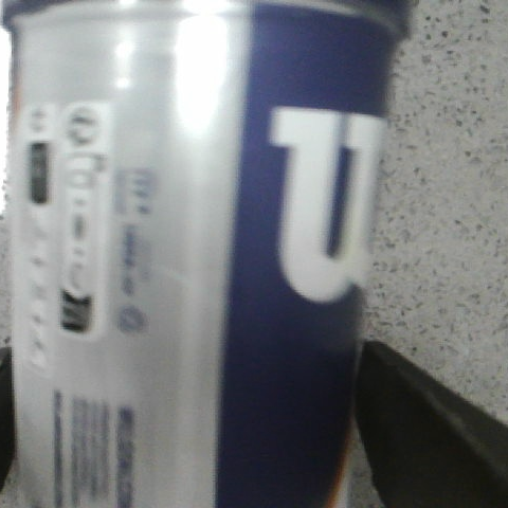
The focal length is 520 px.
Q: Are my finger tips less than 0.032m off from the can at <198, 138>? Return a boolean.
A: False
